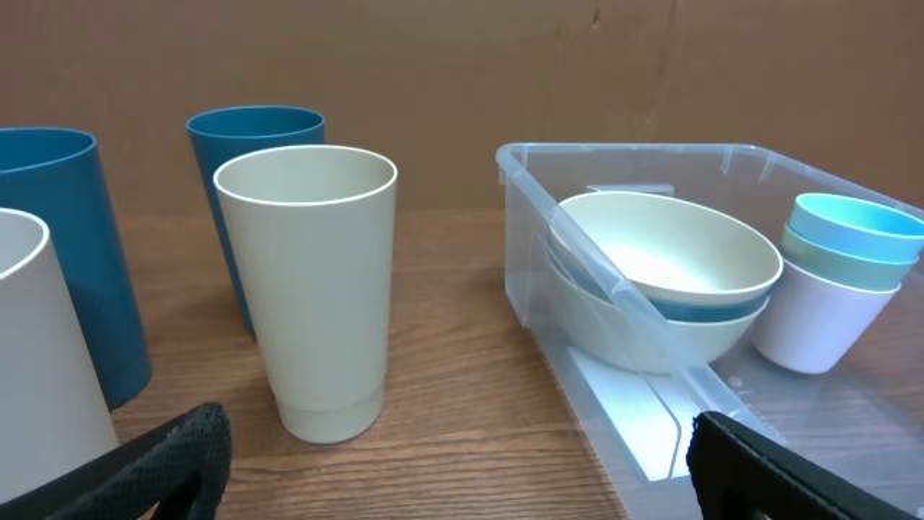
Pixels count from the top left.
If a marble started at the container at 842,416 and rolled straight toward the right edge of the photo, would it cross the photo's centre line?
no
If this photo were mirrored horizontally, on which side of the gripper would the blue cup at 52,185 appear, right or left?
right
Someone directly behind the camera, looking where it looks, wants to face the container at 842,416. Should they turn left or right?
right
